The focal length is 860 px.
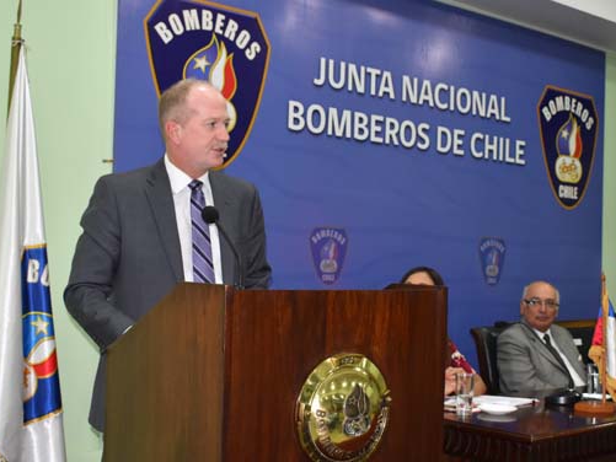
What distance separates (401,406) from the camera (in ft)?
5.35

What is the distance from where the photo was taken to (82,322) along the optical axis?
1.99 m

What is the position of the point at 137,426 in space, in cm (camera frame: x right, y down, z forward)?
(-34, 39, 170)

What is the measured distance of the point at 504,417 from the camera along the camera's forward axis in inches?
110

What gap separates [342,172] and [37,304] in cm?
196

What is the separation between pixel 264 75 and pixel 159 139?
67 cm

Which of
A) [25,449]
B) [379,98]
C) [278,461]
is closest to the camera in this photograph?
[278,461]

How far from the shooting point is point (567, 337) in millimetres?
4493

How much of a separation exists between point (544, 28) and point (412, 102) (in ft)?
4.52

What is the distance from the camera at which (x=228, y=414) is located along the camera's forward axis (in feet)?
4.60

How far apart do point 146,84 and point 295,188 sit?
0.92 metres

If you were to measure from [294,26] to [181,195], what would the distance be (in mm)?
2174

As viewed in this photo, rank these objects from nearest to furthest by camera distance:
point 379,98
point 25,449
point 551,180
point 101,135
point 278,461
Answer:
point 278,461 < point 25,449 < point 101,135 < point 379,98 < point 551,180

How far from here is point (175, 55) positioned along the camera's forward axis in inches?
148

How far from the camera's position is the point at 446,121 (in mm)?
4940

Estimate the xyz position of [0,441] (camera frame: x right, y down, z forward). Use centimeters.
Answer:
(-96, 66, 271)

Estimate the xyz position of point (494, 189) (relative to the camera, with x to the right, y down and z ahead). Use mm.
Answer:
(1137, -251, 5203)

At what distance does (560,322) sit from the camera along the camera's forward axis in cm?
503

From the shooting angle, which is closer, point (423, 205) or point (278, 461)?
point (278, 461)

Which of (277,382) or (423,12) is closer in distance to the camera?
(277,382)

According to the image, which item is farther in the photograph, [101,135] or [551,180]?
[551,180]

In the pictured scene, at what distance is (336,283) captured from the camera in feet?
14.3

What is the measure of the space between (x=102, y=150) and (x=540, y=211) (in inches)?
120
